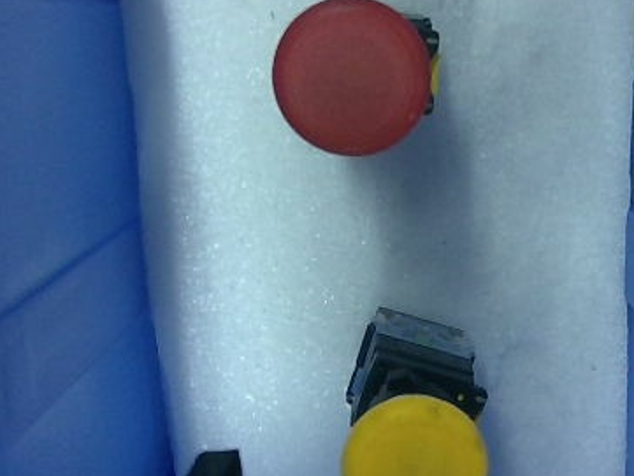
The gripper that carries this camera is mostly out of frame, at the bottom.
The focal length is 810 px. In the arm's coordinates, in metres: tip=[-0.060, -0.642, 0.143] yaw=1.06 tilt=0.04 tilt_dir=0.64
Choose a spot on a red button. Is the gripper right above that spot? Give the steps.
Red button: at (350, 60)
Spot straight below the gripper: (447, 297)
Error right in the image ≈ -0.026 m
Error up in the image ≈ 0.082 m
Image right, in the arm's axes = (cos(yaw), sin(yaw)) = (cos(1.06), sin(1.06)) = (0.489, 0.872)
Image up, in the arm's axes = (-sin(yaw), cos(yaw)) = (-0.872, 0.489)
Move = error right * image right + error up * image up = -0.026 * (0.489, 0.872) + 0.082 * (-0.872, 0.489) = (-0.084, 0.017) m
New position = tip + move = (-0.060, -0.642) + (-0.084, 0.017) = (-0.144, -0.625) m
Length of the move = sqrt((-0.084)^2 + 0.017^2) = 0.086 m
Lined up (within 0.02 m)? 0.086 >= 0.02, so no
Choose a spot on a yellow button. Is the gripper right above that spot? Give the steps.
Yellow button: at (415, 455)
Spot straight below the gripper: (447, 297)
Error right in the image ≈ -0.014 m
Error up in the image ≈ -0.020 m
Image right, in the arm's axes = (cos(yaw), sin(yaw)) = (cos(1.06), sin(1.06)) = (0.489, 0.872)
Image up, in the arm's axes = (-sin(yaw), cos(yaw)) = (-0.872, 0.489)
Move = error right * image right + error up * image up = -0.014 * (0.489, 0.872) + (-0.020) * (-0.872, 0.489) = (0.011, -0.022) m
New position = tip + move = (-0.060, -0.642) + (0.011, -0.022) = (-0.049, -0.664) m
Length of the move = sqrt(0.011^2 + (-0.022)^2) = 0.025 m
Lined up (within 0.02 m)? 0.025 >= 0.02, so no
